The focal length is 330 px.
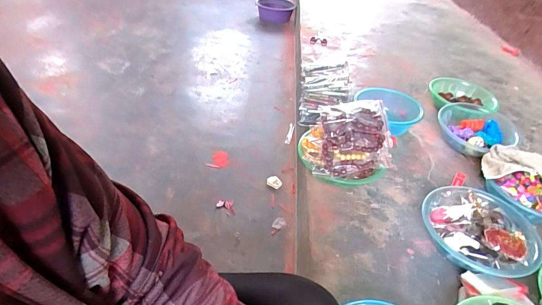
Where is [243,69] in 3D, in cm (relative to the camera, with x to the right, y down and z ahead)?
(-14.8, -45.2, 180.3)

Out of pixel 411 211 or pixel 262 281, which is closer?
pixel 262 281

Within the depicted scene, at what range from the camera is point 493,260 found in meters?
0.642

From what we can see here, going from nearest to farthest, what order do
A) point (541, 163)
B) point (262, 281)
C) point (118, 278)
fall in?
1. point (118, 278)
2. point (262, 281)
3. point (541, 163)

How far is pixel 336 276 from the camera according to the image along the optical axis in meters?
0.677

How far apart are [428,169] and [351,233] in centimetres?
35.0

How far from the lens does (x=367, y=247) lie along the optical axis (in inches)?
28.79

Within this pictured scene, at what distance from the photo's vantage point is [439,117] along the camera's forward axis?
3.496 ft

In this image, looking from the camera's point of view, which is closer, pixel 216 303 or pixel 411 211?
pixel 216 303

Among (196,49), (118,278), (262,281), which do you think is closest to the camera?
(118,278)

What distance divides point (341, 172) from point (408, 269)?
0.258 m

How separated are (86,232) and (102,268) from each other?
0.032 m

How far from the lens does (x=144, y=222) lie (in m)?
0.292

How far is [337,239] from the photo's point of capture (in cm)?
73.9

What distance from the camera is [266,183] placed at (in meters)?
1.115

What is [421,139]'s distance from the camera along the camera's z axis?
105.1 cm

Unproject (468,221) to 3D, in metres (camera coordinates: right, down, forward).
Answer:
(0.427, 0.148, 0.701)

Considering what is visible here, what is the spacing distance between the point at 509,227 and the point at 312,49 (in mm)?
1049

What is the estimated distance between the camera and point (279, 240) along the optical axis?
3.076 feet

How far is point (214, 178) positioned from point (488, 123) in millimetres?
907

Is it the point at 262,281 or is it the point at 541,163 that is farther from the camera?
the point at 541,163

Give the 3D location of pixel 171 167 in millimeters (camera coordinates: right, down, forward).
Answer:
(-352, 54, 1161)

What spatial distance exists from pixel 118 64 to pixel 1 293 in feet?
6.053
